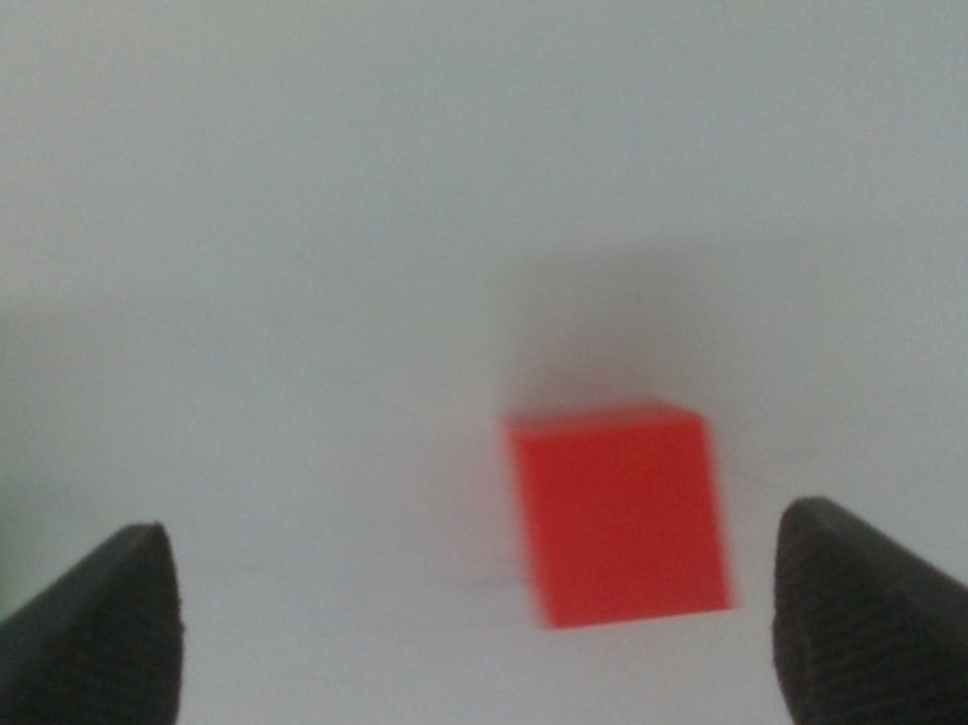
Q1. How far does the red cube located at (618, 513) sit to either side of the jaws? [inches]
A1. 1.3 inches right.

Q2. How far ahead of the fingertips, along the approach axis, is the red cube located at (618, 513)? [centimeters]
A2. 9.9 centimeters.

